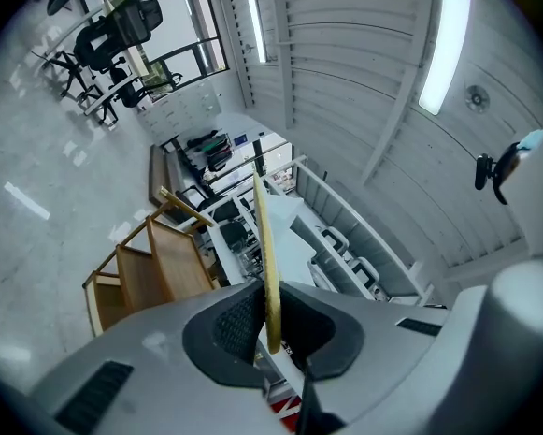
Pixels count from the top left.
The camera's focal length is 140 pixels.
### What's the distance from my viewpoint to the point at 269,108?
298.2 centimeters

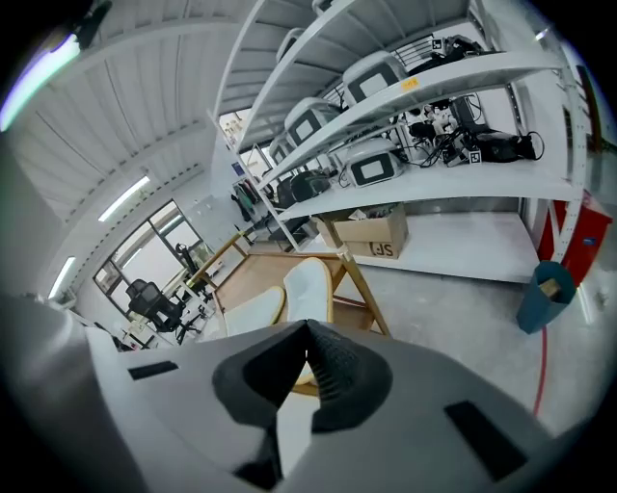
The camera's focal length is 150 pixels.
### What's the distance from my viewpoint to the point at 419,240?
84.8 centimeters

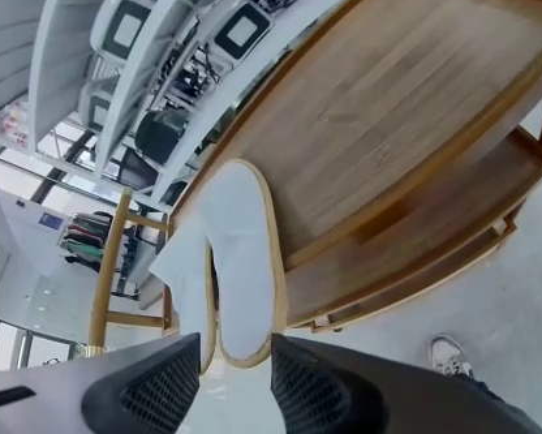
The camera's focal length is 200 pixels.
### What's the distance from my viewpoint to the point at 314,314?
34.2 centimeters

